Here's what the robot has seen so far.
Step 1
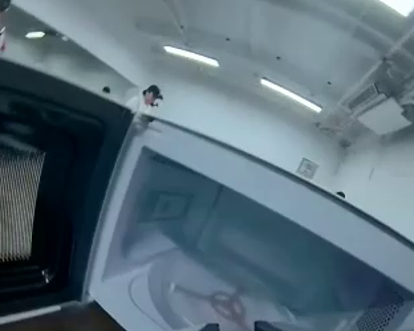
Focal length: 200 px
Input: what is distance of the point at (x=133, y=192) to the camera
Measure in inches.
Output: 8.2 inches.
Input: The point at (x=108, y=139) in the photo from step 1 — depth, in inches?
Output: 7.4 inches.
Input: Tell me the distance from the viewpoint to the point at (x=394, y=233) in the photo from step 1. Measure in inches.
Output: 3.9 inches.
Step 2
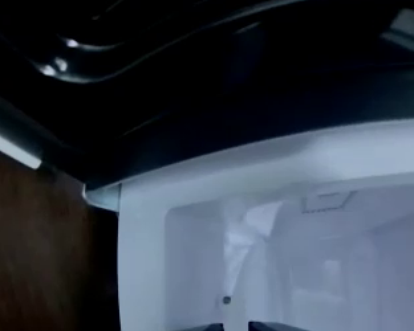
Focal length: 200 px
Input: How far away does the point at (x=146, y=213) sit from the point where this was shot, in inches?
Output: 3.3 inches.
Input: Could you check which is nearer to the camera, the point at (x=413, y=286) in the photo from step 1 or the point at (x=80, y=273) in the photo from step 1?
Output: The point at (x=413, y=286) in the photo from step 1.
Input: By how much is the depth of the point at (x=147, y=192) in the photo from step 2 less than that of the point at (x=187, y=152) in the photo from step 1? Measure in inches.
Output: 3.6 inches.
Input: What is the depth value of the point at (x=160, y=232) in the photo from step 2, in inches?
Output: 3.1 inches.
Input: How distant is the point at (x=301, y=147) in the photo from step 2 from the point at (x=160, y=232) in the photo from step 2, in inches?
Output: 2.5 inches.
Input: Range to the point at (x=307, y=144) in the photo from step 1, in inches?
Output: 201.4 inches.
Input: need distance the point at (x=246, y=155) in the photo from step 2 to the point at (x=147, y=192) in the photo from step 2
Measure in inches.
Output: 1.8 inches.
